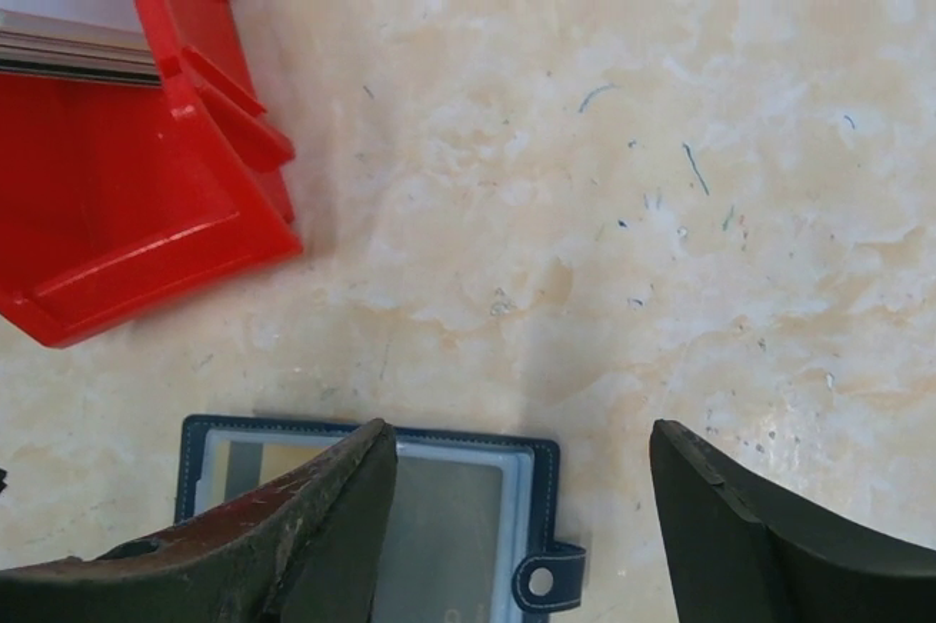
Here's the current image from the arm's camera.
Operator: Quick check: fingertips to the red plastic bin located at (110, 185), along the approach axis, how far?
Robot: roughly 6.7 inches
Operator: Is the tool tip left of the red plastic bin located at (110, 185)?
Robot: no
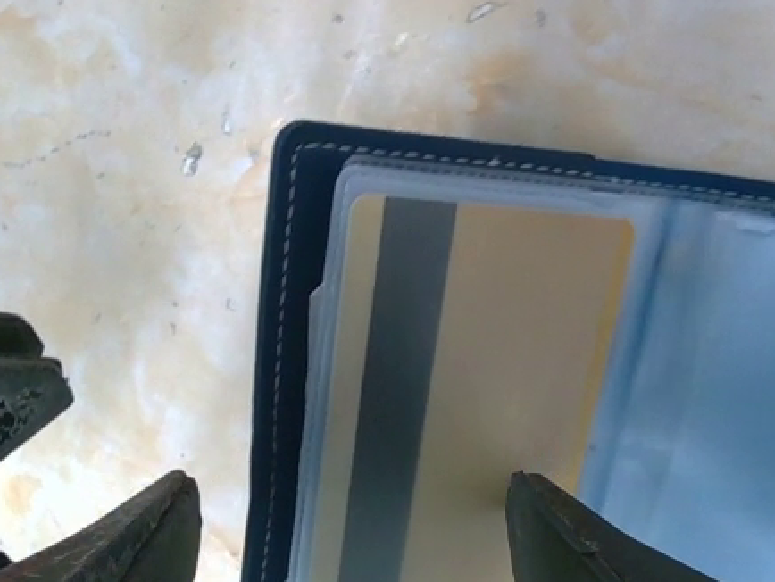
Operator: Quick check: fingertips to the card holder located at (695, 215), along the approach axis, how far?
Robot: roughly 1.4 inches
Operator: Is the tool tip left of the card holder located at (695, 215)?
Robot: yes
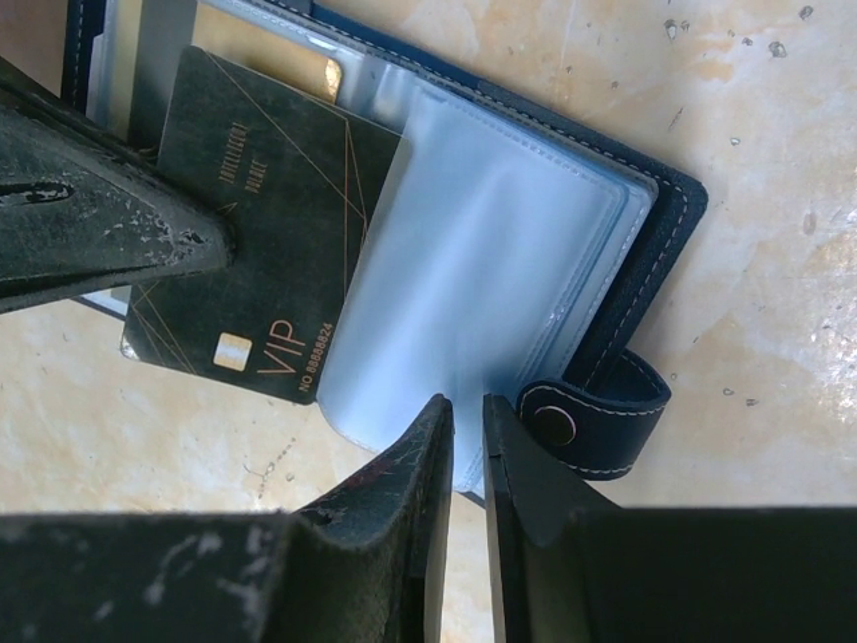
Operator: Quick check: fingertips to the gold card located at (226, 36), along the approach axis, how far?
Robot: roughly 2.1 inches
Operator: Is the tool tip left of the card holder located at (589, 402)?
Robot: yes
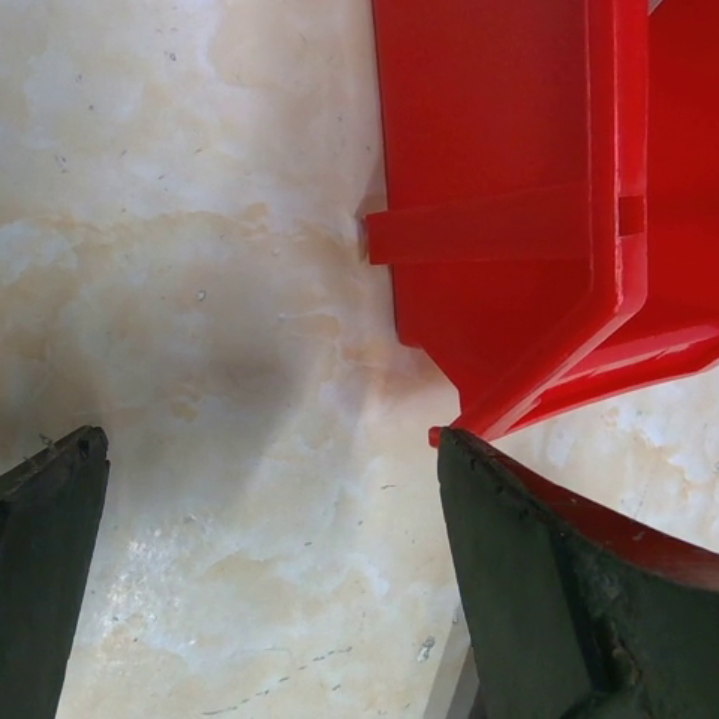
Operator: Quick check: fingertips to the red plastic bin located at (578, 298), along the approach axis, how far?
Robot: roughly 0.5 inches
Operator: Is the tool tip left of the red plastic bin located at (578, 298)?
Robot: yes
